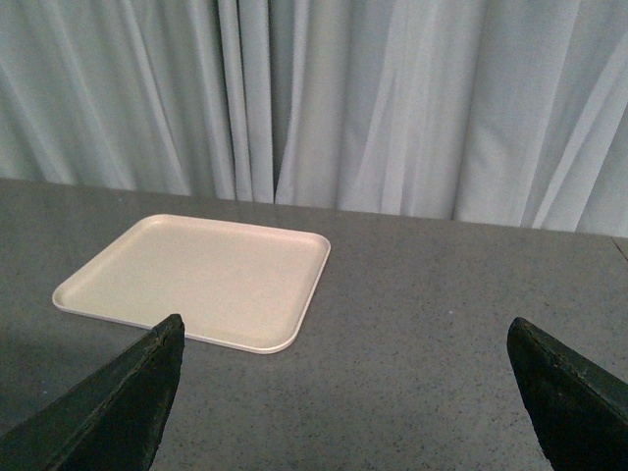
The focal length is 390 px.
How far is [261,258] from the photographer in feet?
1.784

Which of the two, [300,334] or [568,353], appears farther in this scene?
[300,334]

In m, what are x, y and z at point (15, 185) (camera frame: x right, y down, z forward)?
(-0.604, -0.110, 0.781)

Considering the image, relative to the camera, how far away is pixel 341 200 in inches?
25.64

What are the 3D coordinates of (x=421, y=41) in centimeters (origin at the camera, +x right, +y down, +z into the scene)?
(13.4, -24.9, 48.6)

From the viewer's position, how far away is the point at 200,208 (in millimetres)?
682

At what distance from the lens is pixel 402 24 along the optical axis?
46.7 cm

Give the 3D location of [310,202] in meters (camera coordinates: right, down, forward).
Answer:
(-0.007, -0.065, 0.680)

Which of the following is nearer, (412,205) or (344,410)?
(344,410)

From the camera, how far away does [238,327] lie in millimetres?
432

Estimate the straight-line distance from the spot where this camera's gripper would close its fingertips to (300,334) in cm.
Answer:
33.3

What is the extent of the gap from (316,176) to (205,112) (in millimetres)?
203

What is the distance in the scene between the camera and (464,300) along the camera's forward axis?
1.521 feet

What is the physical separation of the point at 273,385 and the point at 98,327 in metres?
0.218

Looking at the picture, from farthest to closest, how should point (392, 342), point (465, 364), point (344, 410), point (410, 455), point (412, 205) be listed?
point (412, 205), point (392, 342), point (465, 364), point (344, 410), point (410, 455)

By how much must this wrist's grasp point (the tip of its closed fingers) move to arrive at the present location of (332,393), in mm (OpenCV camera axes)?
(9, 119, 258)

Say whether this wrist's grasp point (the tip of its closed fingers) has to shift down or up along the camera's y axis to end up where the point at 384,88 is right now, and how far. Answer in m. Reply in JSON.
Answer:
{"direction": "up", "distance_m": 0.221}

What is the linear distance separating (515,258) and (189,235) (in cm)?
47.3

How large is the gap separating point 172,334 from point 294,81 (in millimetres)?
509

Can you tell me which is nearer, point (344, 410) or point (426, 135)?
point (344, 410)

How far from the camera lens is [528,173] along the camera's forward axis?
0.534m

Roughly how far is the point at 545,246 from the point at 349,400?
390 mm

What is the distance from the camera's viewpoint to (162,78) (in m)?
0.615

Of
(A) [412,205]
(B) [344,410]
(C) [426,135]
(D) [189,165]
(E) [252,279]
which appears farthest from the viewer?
(D) [189,165]

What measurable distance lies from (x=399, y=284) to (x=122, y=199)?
0.533 m

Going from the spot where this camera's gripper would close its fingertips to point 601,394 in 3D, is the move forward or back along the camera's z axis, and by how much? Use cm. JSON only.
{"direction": "back", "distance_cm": 3.0}

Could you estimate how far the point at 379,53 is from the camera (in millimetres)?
489
